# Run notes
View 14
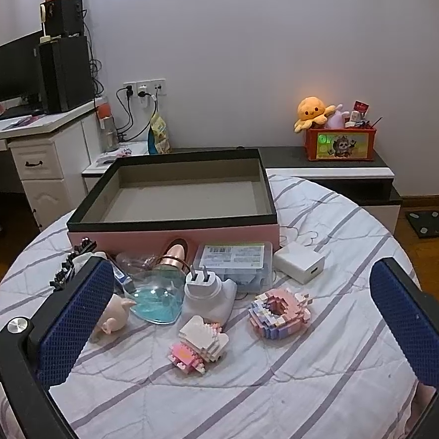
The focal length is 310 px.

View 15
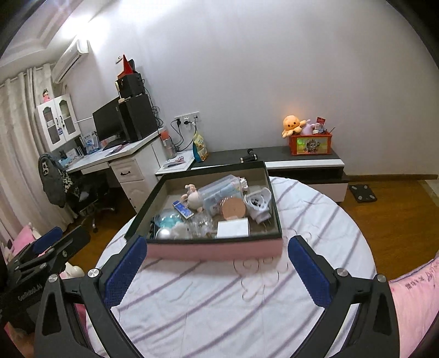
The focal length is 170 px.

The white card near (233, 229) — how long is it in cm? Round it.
~5 centimetres.
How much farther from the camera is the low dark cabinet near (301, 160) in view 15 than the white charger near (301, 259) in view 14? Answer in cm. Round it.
75 centimetres.
